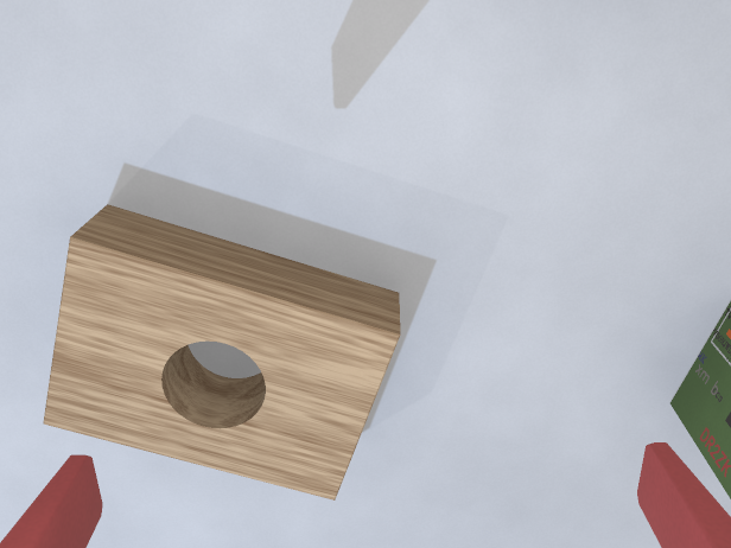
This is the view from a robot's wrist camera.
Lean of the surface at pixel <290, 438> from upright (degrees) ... 90
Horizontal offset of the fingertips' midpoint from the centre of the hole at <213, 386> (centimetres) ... 6.1
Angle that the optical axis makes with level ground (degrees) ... 65
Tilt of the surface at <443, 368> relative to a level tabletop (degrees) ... 0
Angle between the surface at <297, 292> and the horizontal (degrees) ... 90
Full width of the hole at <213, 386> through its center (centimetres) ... 3.3
